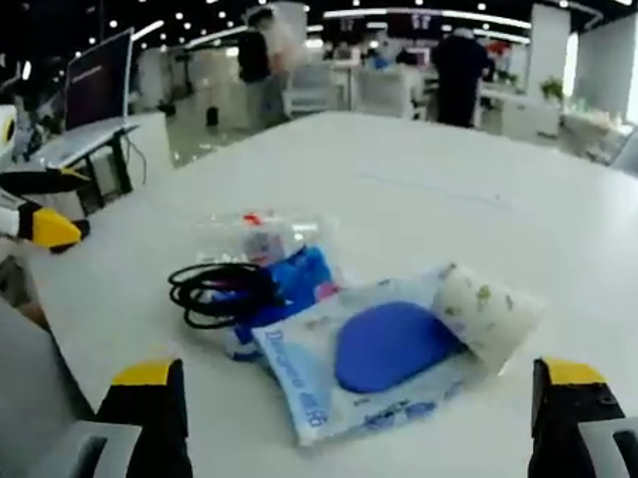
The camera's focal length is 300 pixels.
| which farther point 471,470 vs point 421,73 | Point 421,73 |
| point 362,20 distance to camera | 2.78 meters |
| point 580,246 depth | 0.33 meters |
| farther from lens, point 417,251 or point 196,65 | Point 196,65 |
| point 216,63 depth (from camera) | 4.22 meters |
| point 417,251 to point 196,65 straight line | 5.28 meters |
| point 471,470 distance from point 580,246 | 0.38 meters |
